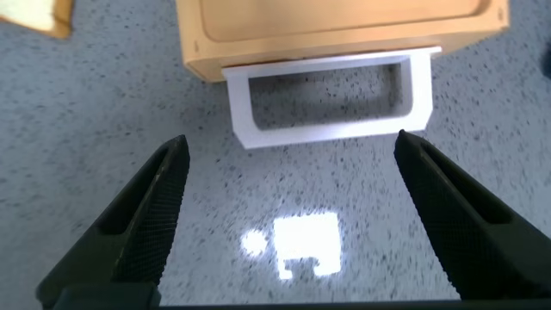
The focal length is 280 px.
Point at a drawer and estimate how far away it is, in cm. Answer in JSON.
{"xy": [238, 33], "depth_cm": 16.0}
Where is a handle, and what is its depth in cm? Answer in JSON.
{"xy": [411, 58], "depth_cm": 19.5}
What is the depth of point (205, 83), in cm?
23.6
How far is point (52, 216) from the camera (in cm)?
24.1
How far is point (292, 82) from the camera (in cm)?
23.8
